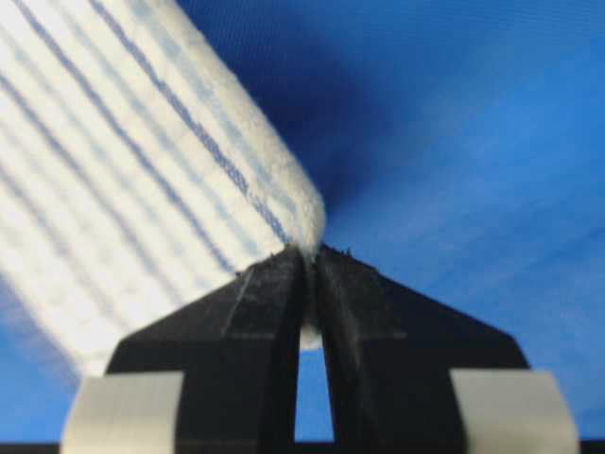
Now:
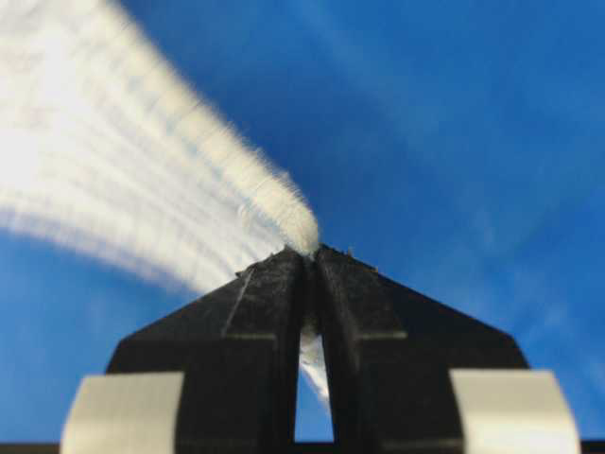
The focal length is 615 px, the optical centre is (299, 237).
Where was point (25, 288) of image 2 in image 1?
out of view
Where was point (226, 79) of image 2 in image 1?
out of view
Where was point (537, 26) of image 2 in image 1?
out of view
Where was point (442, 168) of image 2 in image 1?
out of view
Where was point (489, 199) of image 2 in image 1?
out of view
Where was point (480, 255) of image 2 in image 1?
out of view
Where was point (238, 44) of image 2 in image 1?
out of view
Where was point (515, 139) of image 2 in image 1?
out of view
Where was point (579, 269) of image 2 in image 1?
out of view
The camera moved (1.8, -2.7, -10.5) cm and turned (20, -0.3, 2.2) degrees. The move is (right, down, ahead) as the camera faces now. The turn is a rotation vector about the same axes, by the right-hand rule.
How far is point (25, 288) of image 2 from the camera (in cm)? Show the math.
In image 1: out of view, so can't triangulate
Estimated depth: about 33.2 cm
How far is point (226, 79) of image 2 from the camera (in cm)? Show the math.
In image 1: out of view, so can't triangulate
Estimated depth: about 35.0 cm
